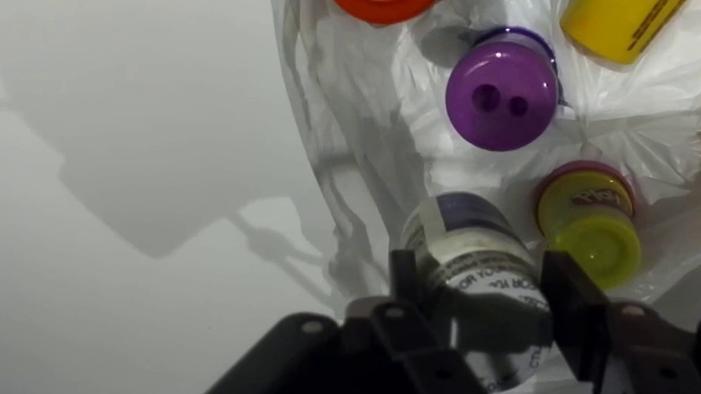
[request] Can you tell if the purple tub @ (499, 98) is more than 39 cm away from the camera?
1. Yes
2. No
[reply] 2
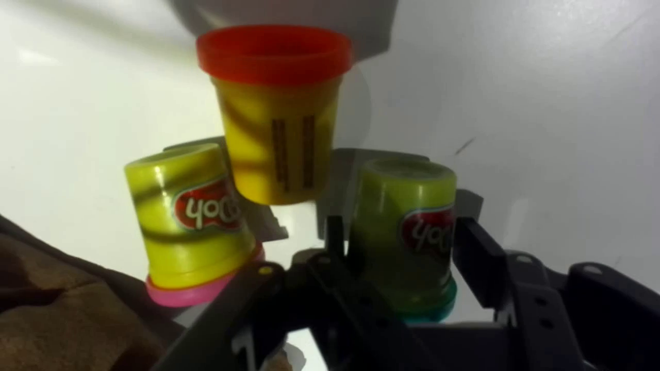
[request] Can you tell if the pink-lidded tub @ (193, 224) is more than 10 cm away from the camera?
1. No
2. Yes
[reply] 2
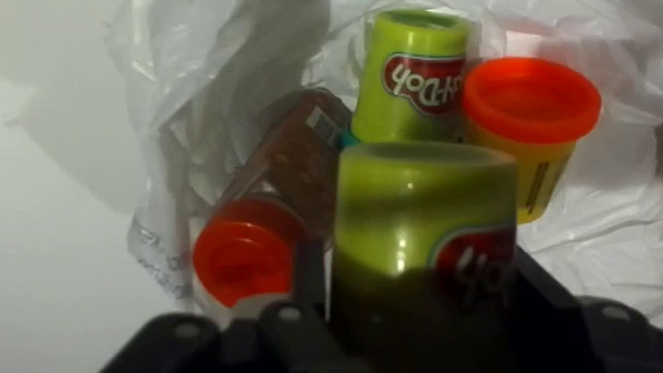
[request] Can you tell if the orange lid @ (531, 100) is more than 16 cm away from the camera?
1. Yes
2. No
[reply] 1
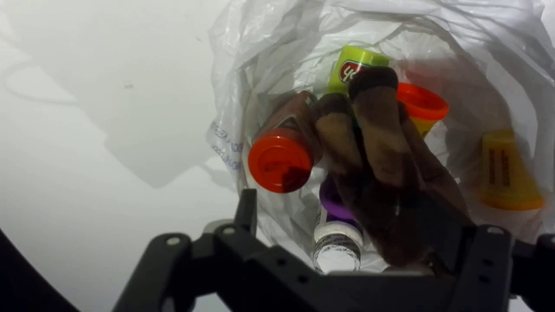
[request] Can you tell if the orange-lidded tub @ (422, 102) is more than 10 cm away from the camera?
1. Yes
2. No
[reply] 1
